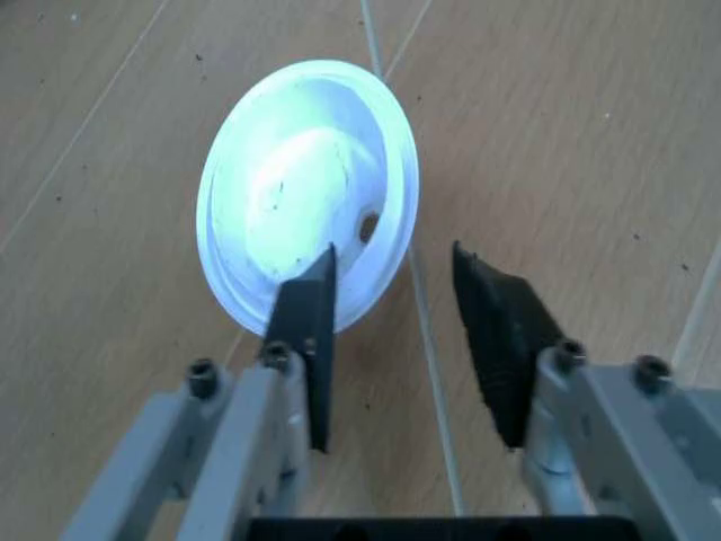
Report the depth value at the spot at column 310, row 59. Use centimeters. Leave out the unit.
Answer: 19.9
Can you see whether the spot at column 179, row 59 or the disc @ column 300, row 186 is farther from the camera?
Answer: spot at column 179, row 59
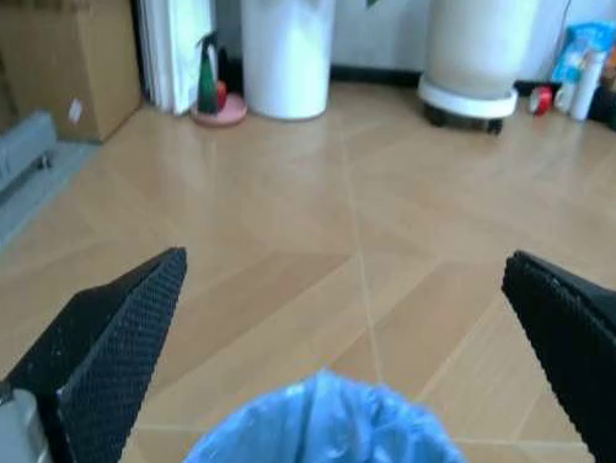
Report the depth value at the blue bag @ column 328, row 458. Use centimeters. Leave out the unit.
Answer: 32.7
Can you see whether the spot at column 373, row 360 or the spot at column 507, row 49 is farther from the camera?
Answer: spot at column 507, row 49
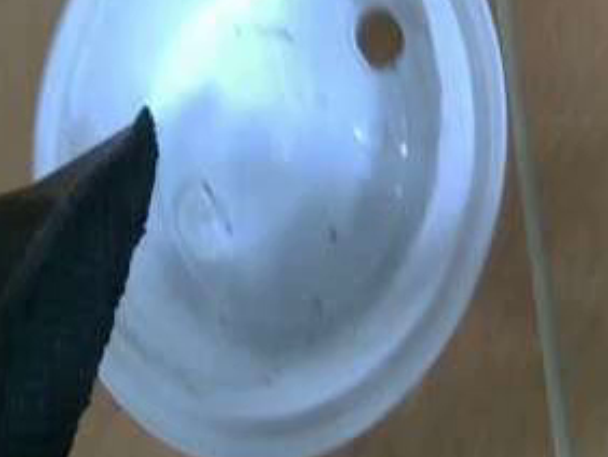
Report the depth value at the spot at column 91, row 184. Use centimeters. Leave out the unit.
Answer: 10.3
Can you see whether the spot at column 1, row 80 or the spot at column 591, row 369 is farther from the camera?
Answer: spot at column 1, row 80
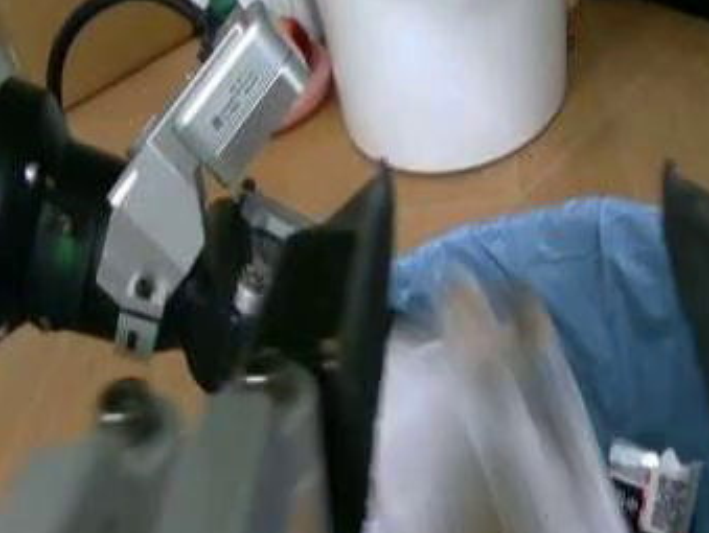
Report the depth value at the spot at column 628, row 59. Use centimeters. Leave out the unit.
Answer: 99.5
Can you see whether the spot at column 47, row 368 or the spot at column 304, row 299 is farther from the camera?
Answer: spot at column 47, row 368
